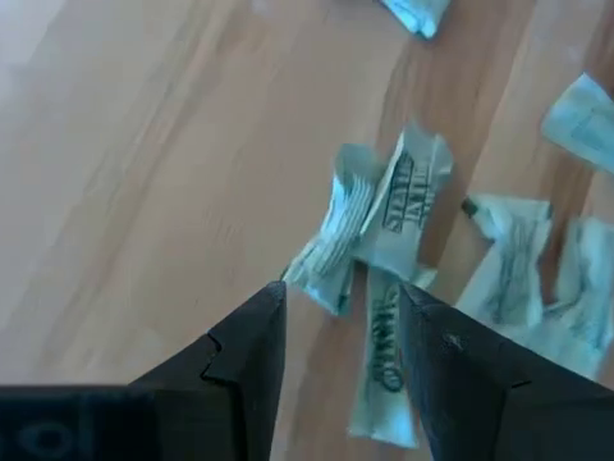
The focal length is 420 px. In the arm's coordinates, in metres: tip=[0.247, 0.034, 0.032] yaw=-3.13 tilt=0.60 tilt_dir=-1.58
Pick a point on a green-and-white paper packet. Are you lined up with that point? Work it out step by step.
Green-and-white paper packet: pixel (381, 372)
Going straight down, the gripper lands at: (338, 315)
Error right in the image ≈ 0.014 m
Error up in the image ≈ -0.019 m
Image right, in the arm's axes = (cos(yaw), sin(yaw)) = (cos(-3.13), sin(-3.13)) = (-1.000, -0.012)
Image up, in the arm's axes = (-sin(yaw), cos(yaw)) = (0.012, -1.000)
Move = error right × image right + error up × image up = 0.014 × (-1.000, -0.012) + (-0.019) × (0.012, -1.000) = (-0.014, 0.019) m
Target = tip + move = (0.247, 0.034) + (-0.014, 0.019) = (0.233, 0.053) m
Length of the move = √((-0.014)² + 0.019²) = 0.024 m
Lined up (within 0.02 m)? 0.024 ≥ 0.02, so no
